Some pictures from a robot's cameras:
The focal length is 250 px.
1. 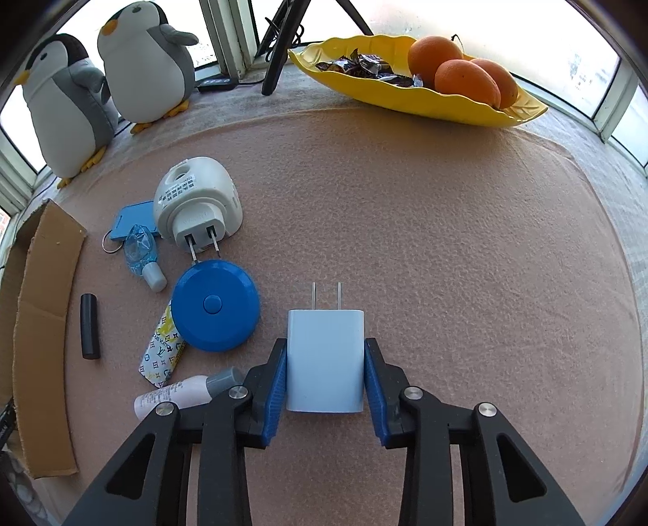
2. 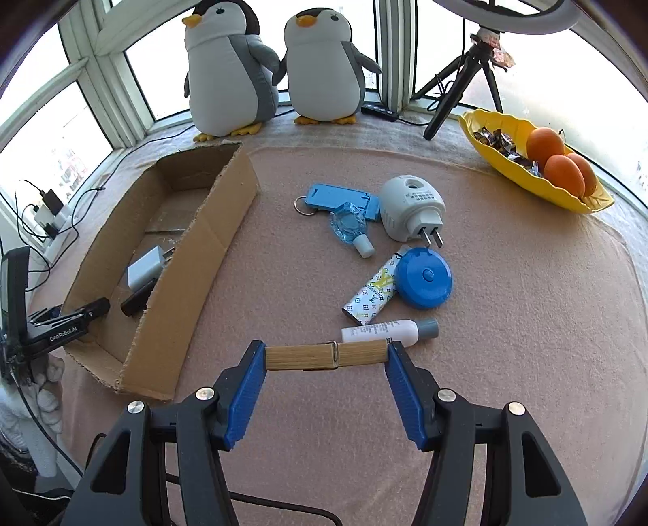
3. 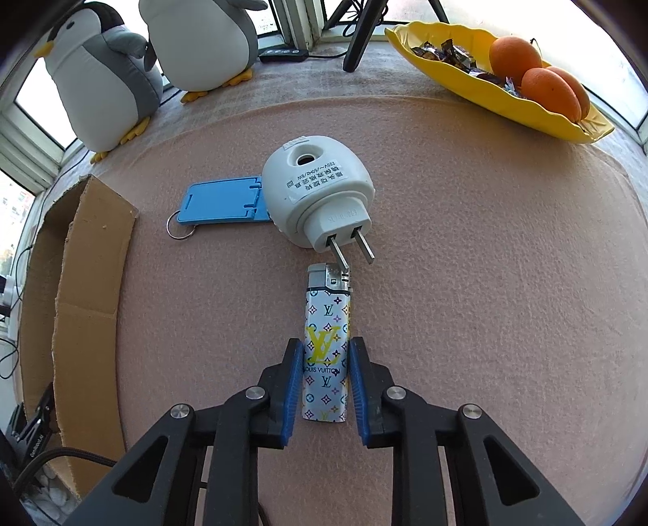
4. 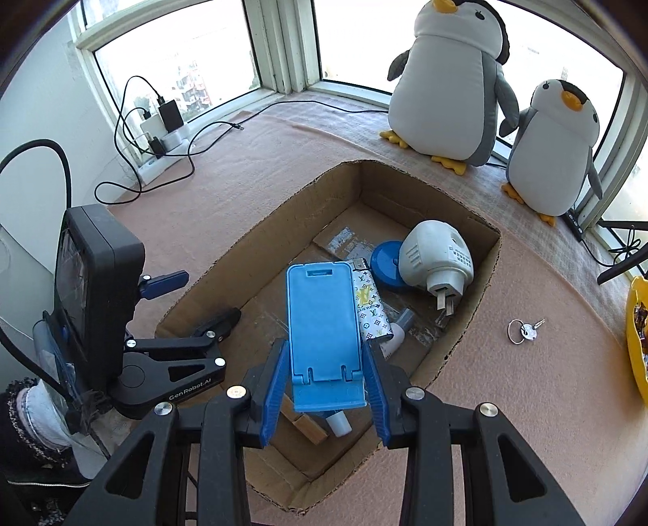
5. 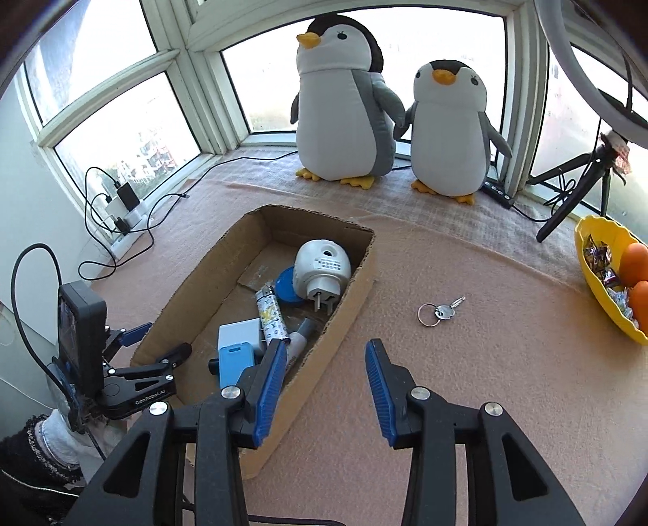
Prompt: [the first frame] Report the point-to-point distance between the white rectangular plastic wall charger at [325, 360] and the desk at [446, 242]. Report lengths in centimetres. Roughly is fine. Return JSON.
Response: {"estimate_cm": 10}

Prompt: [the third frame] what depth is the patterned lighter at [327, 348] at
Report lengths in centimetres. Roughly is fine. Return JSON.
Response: {"estimate_cm": 11}

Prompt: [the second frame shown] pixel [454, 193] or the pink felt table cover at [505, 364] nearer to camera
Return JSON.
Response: {"estimate": "pink felt table cover at [505, 364]"}

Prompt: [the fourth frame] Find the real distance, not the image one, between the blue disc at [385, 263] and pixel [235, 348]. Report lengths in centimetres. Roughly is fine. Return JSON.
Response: {"estimate_cm": 15}

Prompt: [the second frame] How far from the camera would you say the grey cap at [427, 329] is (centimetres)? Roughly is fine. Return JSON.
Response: {"estimate_cm": 16}

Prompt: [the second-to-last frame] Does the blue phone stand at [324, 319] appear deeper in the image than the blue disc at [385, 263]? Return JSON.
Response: {"estimate": false}

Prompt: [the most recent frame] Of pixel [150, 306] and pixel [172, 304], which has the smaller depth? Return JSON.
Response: {"estimate": "pixel [172, 304]"}

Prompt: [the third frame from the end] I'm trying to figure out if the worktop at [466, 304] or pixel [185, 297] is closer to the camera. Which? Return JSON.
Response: {"estimate": "worktop at [466, 304]"}

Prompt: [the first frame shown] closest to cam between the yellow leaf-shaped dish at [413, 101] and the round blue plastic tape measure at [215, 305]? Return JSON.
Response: {"estimate": "round blue plastic tape measure"}

